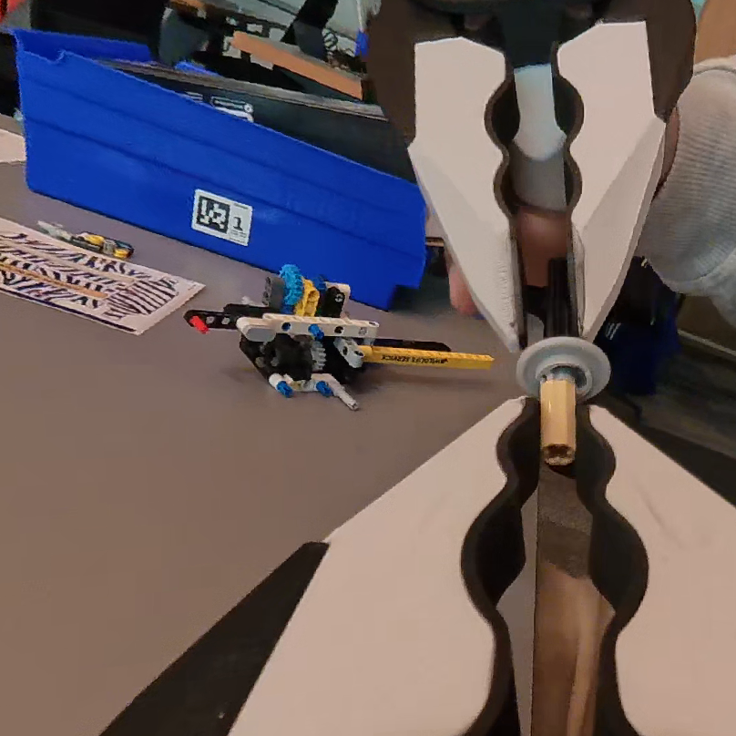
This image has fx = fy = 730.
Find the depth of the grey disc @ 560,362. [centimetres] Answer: 14.4 cm
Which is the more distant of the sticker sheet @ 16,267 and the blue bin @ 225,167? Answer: the blue bin
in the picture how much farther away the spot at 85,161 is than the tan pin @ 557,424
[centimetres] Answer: 49.6 cm
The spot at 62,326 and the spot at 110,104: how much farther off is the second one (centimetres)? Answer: 15.4 cm
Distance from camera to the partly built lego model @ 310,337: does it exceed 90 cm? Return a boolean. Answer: false
